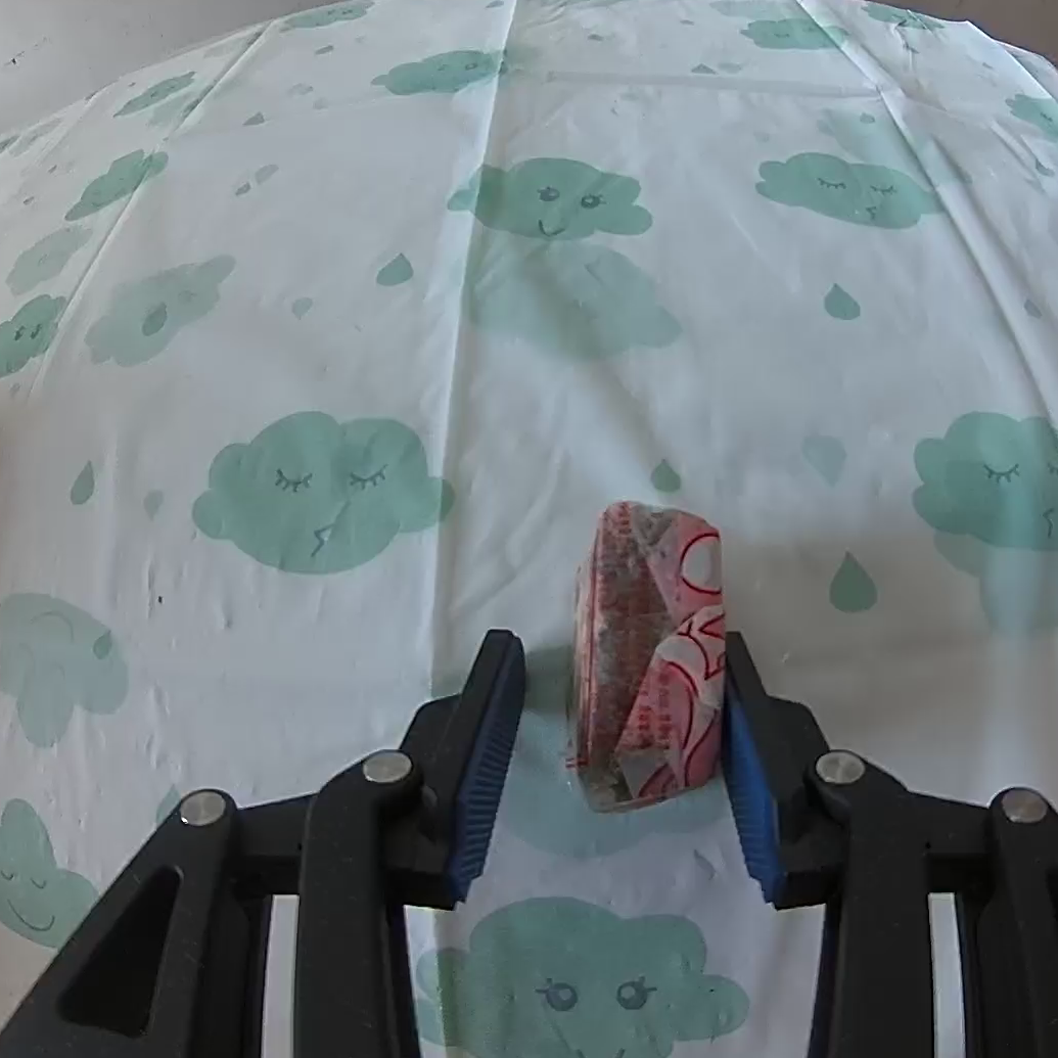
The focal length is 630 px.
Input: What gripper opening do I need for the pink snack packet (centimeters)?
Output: 2.4 centimeters
